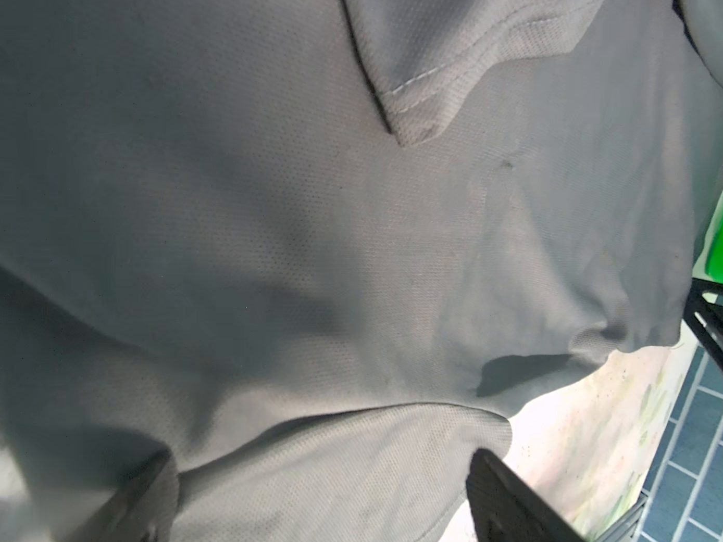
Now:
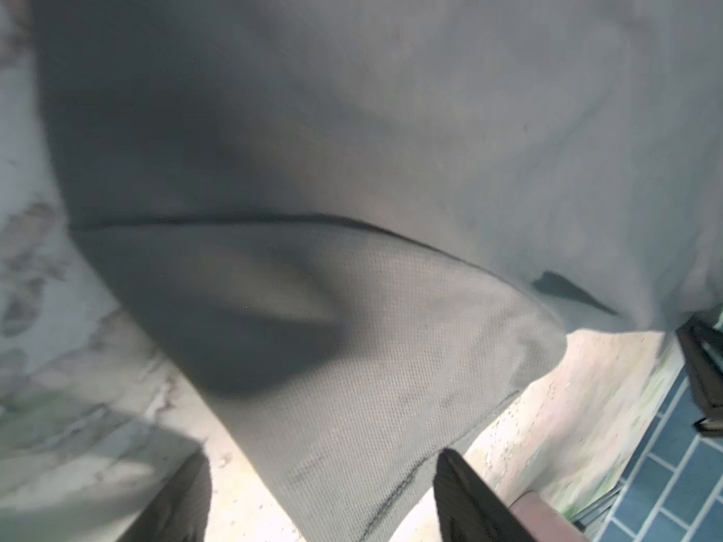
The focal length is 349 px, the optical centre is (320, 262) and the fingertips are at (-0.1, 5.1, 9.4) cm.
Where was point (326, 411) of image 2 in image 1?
out of view
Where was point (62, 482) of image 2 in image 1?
out of view
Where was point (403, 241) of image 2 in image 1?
[328, 419]
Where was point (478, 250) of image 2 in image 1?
[404, 390]
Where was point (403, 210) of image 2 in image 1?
[323, 397]
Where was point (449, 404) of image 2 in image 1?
[412, 505]
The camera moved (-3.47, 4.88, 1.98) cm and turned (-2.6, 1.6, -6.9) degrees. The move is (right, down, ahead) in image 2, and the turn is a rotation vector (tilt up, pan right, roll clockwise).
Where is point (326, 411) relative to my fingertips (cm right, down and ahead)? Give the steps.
In image 1: out of view, so can't triangulate
Estimated depth ≈ 10.5 cm
Right of the camera ≈ 0.2 cm
Down from the camera ≈ 4.2 cm
Offset = (right, down, depth) - fingertips = (0.2, 4.2, 10.5) - (-0.1, 5.1, 9.4) = (0.3, -0.9, 1.1) cm
Is that point where the fingertips would close? maybe
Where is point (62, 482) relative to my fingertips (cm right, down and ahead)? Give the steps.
In image 1: out of view, so can't triangulate
Estimated depth ≈ 7.6 cm
Right of the camera ≈ -5.6 cm
Down from the camera ≈ 4.5 cm
Offset = (right, down, depth) - fingertips = (-5.6, 4.5, 7.6) - (-0.1, 5.1, 9.4) = (-5.5, -0.6, -1.8) cm
Is that point where the fingertips would close? no
